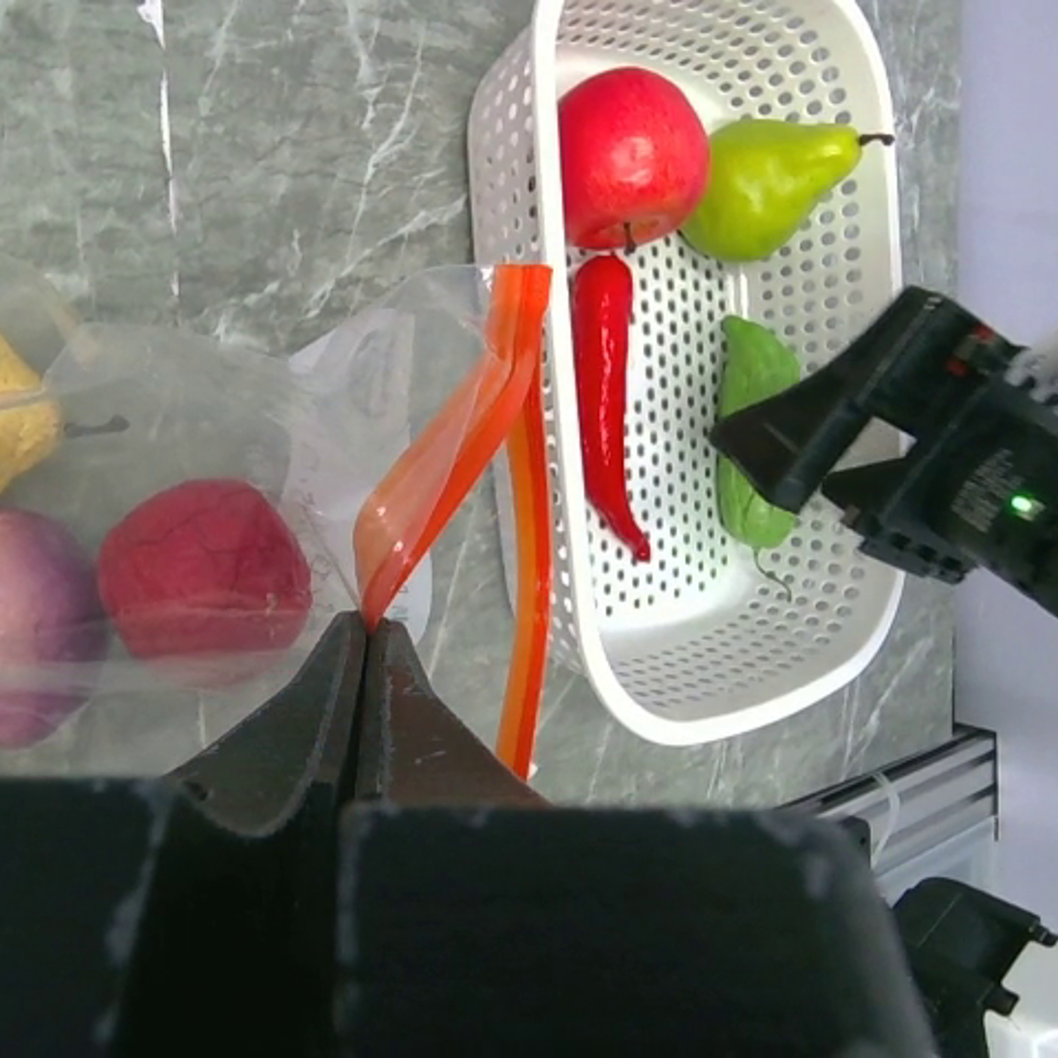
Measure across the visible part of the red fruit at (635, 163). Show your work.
Physical span ≈ 7.5 cm
Edges: (629, 68), (640, 242)
Span in pixels = sqrt((640 - 629)^2 + (242 - 68)^2) = 174 px
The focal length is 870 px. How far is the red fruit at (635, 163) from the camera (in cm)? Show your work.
Depth = focal length * physical span / span in pixels = 870 * 7.5 / 174 = 37.5 cm
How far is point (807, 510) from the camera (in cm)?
50.2
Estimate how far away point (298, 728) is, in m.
0.094
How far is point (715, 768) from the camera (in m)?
0.530
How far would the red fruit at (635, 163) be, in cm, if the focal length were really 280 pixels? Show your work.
Depth = focal length * physical span / span in pixels = 280 * 7.5 / 174 = 12.1 cm
